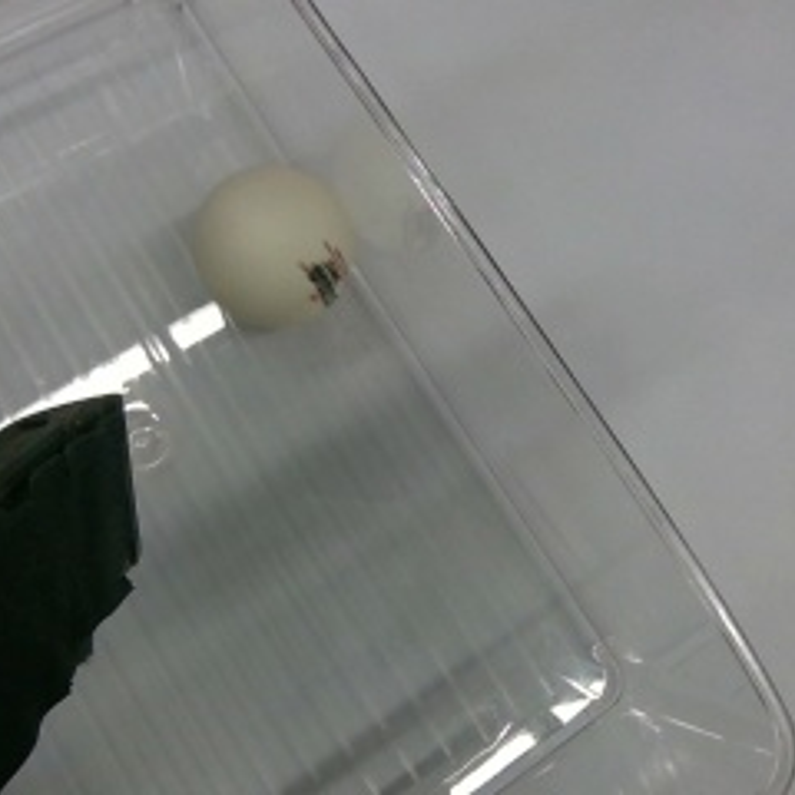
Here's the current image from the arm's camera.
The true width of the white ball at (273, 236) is 0.04 metres.
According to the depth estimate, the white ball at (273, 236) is 0.19 metres from the camera.
